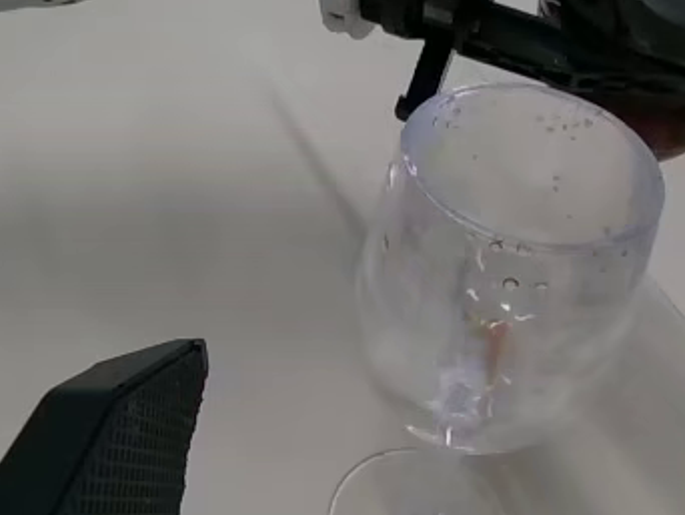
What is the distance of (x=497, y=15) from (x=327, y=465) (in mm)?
177

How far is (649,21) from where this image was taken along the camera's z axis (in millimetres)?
206

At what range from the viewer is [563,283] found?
6.79 inches

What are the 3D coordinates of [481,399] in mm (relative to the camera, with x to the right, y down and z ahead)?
(34, 35, 192)

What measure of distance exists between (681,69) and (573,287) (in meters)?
0.082

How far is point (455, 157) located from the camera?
0.200m

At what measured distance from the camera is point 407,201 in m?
0.178

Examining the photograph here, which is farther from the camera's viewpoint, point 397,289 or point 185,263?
point 185,263

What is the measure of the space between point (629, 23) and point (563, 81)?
0.030 metres

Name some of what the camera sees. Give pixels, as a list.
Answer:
- empty glass [509, 279]

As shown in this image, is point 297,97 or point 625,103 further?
point 297,97

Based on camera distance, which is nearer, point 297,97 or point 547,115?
point 547,115

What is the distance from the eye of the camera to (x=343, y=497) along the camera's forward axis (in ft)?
0.974

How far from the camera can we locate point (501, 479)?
0.308 meters

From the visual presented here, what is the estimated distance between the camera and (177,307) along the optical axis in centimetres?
35.5

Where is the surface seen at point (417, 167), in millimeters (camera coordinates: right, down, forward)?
(18, -22, 193)

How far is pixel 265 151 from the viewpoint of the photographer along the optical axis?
1.423 ft

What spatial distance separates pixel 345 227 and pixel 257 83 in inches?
4.96
